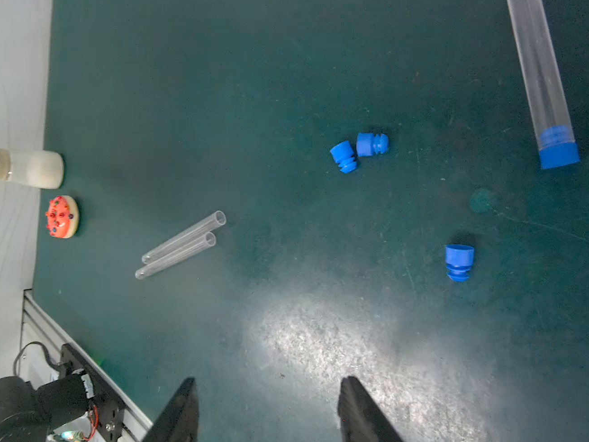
1. In the wrist camera's image, what's the vertical gap between the test tube and the gripper's pointing direction?
up: 0.092 m
2. In the wrist camera's image, what's the vertical gap between the blue stopper and the gripper's pointing direction?
up: 0.044 m
3. How far in front of the tool tip does the blue stopper sit along the approach axis, ignoring sideways offset?
0.112 m
4. How deep is the test tube relative to the fingertips, in the gripper's pointing direction?
0.145 m
5. Is the target, the blue stopper, left or right of where the fingers are?
right
6. Would you say the test tube is left or right of the gripper?
right
